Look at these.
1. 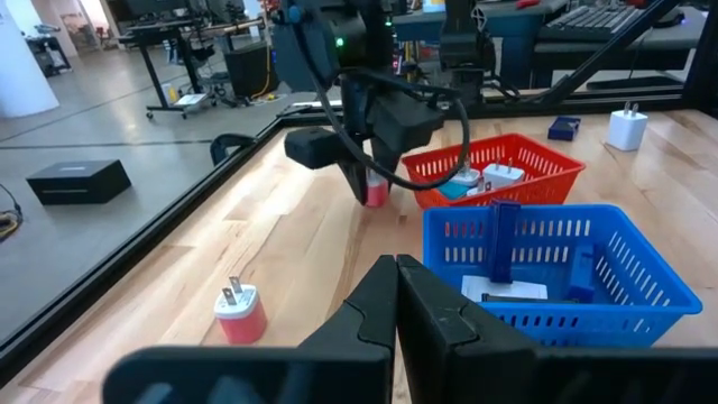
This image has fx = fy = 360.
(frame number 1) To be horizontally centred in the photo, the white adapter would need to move left.
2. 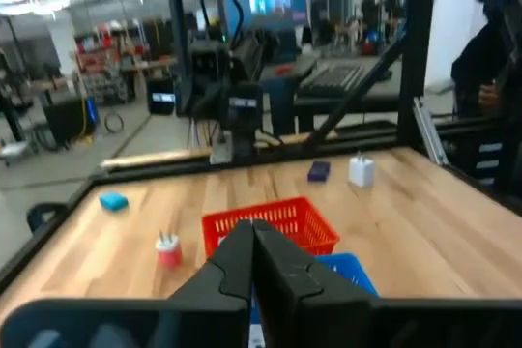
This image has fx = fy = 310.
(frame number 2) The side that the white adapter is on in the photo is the right.
